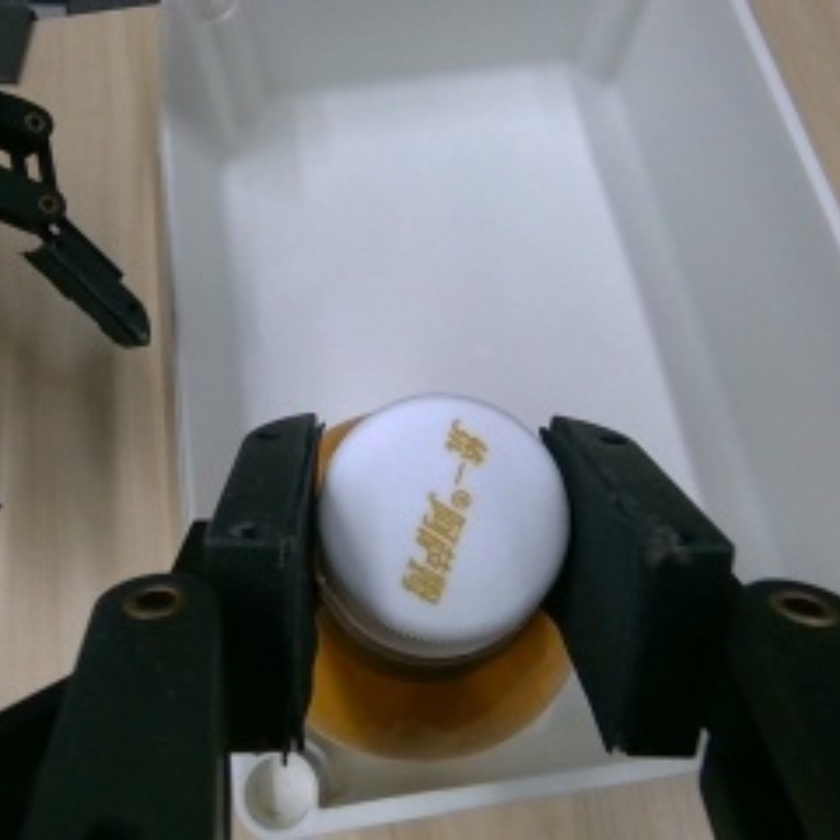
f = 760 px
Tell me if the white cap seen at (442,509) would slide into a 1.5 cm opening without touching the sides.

No.

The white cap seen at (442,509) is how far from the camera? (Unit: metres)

0.084 m.

